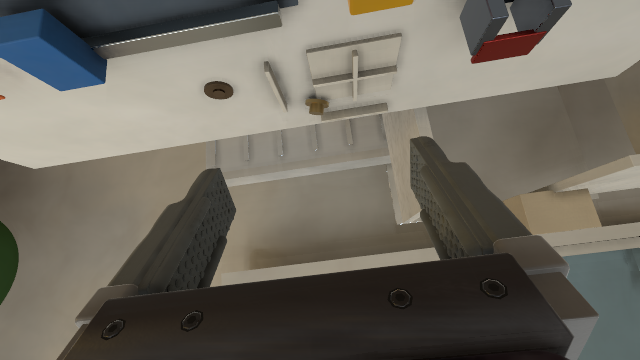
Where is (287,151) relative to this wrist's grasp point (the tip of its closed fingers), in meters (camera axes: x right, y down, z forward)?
(-0.159, -0.139, 1.308)

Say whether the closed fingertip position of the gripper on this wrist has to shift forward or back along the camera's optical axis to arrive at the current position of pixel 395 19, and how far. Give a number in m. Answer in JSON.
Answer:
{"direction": "forward", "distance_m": 0.246}

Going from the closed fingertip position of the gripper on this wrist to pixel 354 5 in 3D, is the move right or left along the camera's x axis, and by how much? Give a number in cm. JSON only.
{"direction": "right", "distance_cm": 1.9}

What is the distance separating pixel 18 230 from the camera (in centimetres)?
198.1

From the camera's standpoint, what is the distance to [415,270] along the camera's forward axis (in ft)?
0.208

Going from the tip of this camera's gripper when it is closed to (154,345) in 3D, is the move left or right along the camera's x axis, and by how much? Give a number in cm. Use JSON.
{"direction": "left", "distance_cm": 3.1}

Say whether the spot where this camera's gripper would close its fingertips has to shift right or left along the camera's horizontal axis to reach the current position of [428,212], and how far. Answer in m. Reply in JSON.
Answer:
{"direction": "right", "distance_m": 0.048}

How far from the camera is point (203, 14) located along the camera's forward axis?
1.102ft

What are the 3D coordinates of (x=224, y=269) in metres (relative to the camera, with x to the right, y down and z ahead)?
(-0.569, 0.534, 1.763)

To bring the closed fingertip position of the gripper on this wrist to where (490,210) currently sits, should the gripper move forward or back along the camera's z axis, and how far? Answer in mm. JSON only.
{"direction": "back", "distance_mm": 65}

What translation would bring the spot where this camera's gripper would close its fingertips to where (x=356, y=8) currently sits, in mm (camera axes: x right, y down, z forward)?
(21, -88, 1)

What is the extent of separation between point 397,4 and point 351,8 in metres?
0.024

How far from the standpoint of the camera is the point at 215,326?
0.060 m

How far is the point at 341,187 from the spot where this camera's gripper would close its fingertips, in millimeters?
1663

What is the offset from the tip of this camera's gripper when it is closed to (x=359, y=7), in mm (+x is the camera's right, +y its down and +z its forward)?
(22, -88, 1)

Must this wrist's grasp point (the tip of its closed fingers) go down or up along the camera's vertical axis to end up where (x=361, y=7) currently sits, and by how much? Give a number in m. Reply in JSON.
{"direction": "up", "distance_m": 0.088}

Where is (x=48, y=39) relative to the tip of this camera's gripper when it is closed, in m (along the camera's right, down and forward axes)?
(-0.266, -0.137, 0.138)

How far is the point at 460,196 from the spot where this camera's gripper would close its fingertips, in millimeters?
74
